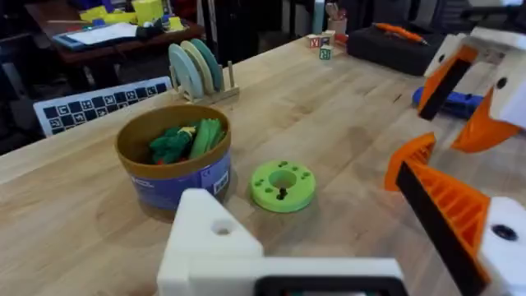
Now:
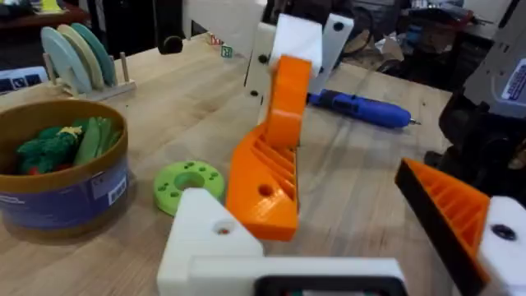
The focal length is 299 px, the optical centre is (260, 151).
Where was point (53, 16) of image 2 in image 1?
[178, 33]
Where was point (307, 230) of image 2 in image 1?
[402, 239]
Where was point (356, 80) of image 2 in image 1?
[476, 77]
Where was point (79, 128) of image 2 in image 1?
[193, 128]
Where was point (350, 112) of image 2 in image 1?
[463, 113]
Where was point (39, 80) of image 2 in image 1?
[165, 88]
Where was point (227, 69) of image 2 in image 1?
[324, 71]
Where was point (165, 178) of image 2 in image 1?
[261, 175]
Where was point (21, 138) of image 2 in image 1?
[152, 135]
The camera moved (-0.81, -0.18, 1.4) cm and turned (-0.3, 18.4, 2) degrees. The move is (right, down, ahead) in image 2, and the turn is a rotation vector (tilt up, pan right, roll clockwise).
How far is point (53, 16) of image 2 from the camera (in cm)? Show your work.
Match in image 1: (178, 33)
Lens distortion: small
Corrected for the turn = (178, 33) rotated by (0.3, -18.4, -2) degrees = (55, 17)
Parallax in x = 55 - 53 = 2 px, too small to triangulate
Estimated depth: about 126.3 cm
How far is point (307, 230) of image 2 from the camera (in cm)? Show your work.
Match in image 1: (402, 239)
Lens distortion: small
Corrected for the turn = (402, 239) rotated by (0.3, -18.4, -2) degrees = (299, 226)
Parallax in x = 299 - 307 = -8 px, too small to triangulate
Estimated depth: about 36.5 cm
